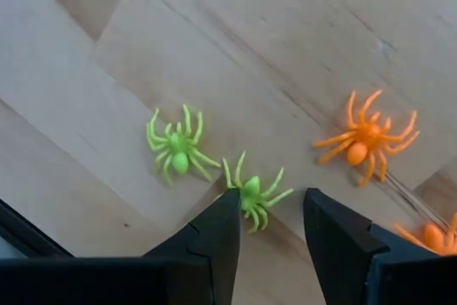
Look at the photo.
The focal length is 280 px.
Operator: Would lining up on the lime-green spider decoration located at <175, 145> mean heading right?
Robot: No
